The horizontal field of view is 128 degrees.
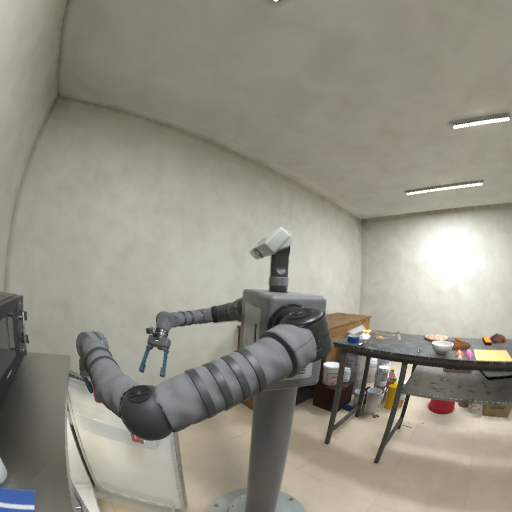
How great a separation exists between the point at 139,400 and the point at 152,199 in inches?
69.75

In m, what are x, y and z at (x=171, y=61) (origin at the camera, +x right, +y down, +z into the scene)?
(-0.562, -1.294, 1.068)

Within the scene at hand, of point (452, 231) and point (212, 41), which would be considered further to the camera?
point (452, 231)

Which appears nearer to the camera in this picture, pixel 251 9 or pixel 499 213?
pixel 251 9

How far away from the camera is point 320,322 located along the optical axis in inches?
17.85

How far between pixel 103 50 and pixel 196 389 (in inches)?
73.73

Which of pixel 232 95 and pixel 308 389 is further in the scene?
pixel 308 389

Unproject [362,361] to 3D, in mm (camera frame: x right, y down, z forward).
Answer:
(1223, 1212, 2254)

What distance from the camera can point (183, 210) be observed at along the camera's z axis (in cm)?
193.4

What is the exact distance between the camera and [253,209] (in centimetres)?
247.1

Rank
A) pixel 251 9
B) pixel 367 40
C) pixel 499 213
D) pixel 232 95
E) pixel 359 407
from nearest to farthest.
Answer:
1. pixel 251 9
2. pixel 367 40
3. pixel 232 95
4. pixel 359 407
5. pixel 499 213

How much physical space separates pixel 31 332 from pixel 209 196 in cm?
195.8

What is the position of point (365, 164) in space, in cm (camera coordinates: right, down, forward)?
(125.7, -105.0, 229.0)

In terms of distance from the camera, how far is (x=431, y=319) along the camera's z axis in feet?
10.10

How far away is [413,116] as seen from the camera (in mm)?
1334

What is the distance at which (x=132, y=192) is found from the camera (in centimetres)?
162.7

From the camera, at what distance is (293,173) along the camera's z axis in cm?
276.6

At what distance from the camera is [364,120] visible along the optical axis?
1564 mm

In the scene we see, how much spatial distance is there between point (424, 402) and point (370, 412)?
29.70 inches

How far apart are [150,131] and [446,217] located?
4530mm

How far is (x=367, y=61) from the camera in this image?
0.96 meters

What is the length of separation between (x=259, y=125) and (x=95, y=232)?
1.64 meters

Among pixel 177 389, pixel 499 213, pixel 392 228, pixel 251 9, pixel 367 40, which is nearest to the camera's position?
pixel 177 389
